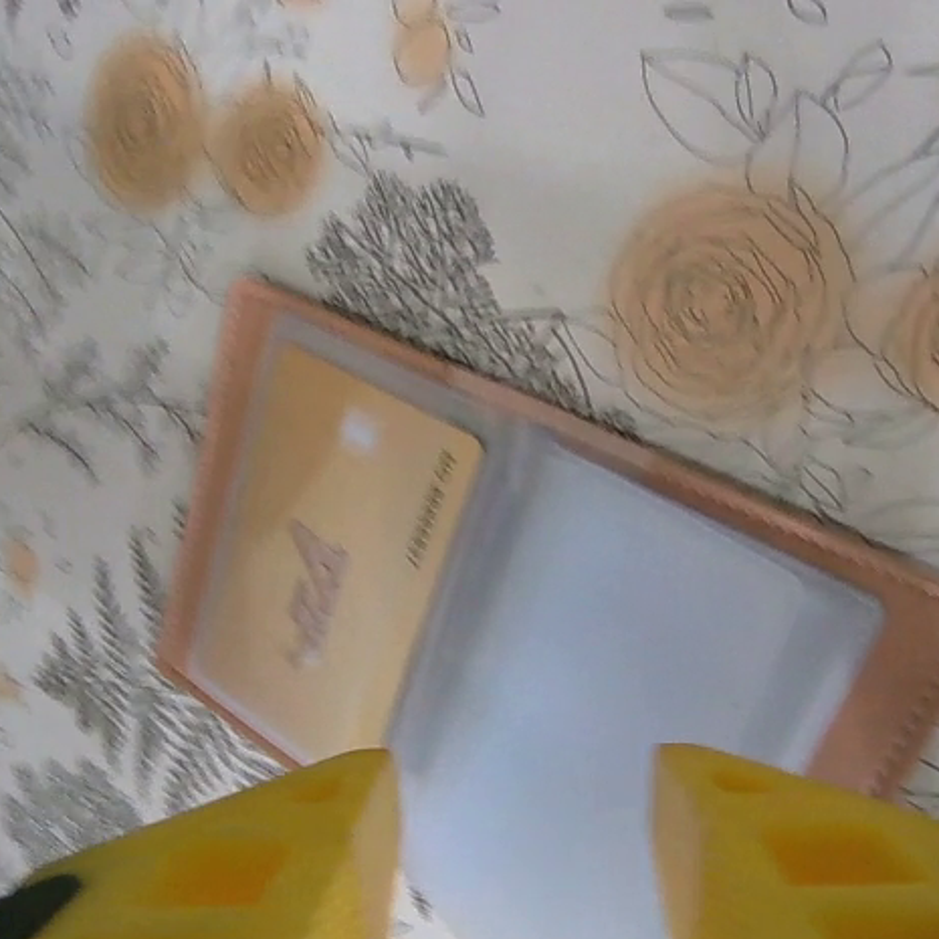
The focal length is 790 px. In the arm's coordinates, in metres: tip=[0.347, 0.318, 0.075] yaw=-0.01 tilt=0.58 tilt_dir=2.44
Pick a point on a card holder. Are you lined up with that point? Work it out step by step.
Card holder: at (616, 604)
Spot straight below the gripper: (667, 651)
Gap right in the image: about -0.009 m
Gap up in the image: about 0.008 m
Image right, in the arm's axes = (cos(yaw), sin(yaw)) = (cos(-0.01), sin(-0.01)) = (1.000, -0.010)
Image up, in the arm's axes = (-sin(yaw), cos(yaw)) = (0.010, 1.000)
Move = gap right * image right + gap up * image up = -0.009 * (1.000, -0.010) + 0.008 * (0.010, 1.000) = (-0.009, 0.008) m
New position = tip + move = (0.347, 0.318) + (-0.009, 0.008) = (0.338, 0.326) m
Length of the move = sqrt((-0.009)^2 + 0.008^2) = 0.012 m
Lined up (within 0.02 m)? 0.012 < 0.02, so yes
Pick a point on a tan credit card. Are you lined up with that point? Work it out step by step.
Tan credit card: at (356, 479)
Spot straight below the gripper: (667, 651)
Gap right in the image: about -0.066 m
Gap up in the image: about 0.030 m
Image right, in the arm's axes = (cos(yaw), sin(yaw)) = (cos(-0.01), sin(-0.01)) = (1.000, -0.010)
Image up, in the arm's axes = (-sin(yaw), cos(yaw)) = (0.010, 1.000)
Move = gap right * image right + gap up * image up = -0.066 * (1.000, -0.010) + 0.030 * (0.010, 1.000) = (-0.066, 0.031) m
New position = tip + move = (0.347, 0.318) + (-0.066, 0.031) = (0.281, 0.349) m
Length of the move = sqrt((-0.066)^2 + 0.031^2) = 0.073 m
Lined up (within 0.02 m)? 0.073 >= 0.02, so no
